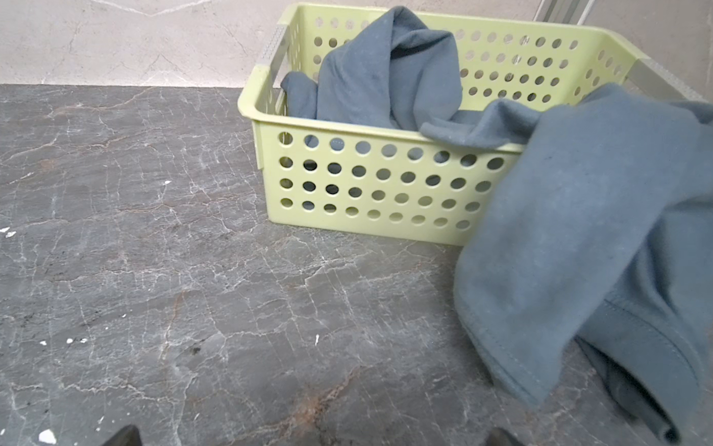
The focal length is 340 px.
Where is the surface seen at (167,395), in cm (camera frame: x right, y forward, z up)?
(-9.7, 16.0, -8.2)

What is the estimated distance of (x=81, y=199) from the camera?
0.241m

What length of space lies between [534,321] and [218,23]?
40.3 centimetres

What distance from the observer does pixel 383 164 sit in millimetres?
207

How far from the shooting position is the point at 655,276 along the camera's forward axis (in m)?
0.181

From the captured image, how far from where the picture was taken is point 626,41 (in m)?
0.331

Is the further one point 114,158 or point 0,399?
point 114,158

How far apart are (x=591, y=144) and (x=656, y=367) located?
0.337ft

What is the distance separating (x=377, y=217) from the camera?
24.0 centimetres

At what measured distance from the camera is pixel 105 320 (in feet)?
0.594

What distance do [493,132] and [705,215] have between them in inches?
3.84

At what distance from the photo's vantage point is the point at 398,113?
33.2cm

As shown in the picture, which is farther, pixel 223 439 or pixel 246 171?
pixel 246 171

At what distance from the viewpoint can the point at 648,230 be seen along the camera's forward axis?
16.7cm

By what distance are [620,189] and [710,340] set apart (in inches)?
5.63

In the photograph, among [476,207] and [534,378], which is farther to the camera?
[476,207]

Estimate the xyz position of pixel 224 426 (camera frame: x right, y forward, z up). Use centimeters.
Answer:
(-6.4, 15.5, -9.3)

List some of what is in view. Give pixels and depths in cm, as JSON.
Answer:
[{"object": "blue shirt", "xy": [616, 205], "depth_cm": 16.9}]
